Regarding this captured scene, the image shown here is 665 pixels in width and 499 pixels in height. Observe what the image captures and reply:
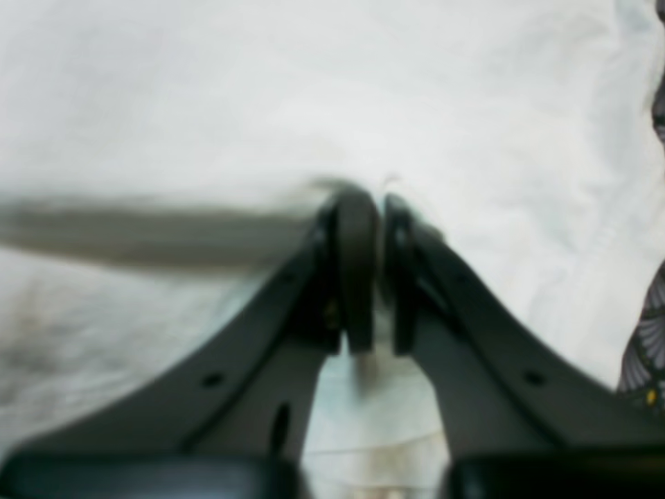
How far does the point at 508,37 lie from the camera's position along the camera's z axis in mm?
175

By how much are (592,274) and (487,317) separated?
0.121m

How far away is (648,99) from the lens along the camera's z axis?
166 millimetres

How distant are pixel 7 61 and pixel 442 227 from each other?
0.604 ft

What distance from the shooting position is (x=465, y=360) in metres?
0.066

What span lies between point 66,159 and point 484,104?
0.572ft

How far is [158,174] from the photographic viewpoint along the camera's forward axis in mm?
158

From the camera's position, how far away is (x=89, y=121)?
0.160m

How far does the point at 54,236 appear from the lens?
15.4 centimetres

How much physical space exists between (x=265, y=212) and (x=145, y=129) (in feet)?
0.191

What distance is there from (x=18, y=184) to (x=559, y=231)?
0.708ft

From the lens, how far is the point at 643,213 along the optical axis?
15.6 cm

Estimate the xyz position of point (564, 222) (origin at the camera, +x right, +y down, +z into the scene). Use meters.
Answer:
(0.104, -0.012, 0.159)

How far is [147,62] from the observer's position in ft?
0.544

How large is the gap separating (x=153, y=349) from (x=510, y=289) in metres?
0.145

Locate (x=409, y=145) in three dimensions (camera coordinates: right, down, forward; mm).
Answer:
(34, -46, 164)

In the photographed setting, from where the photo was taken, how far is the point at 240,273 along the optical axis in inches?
6.19

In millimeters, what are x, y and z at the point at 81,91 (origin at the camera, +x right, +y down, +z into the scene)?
(-98, -62, 162)
